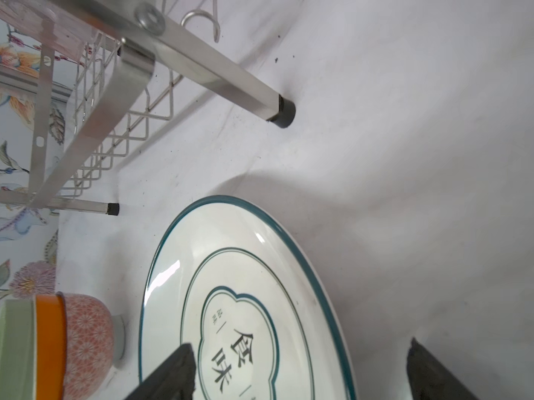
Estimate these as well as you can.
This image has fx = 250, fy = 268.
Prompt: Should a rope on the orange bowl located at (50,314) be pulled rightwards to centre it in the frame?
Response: yes

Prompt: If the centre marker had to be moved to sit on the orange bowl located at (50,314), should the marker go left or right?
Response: left

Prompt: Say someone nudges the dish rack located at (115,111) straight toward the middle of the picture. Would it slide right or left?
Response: right

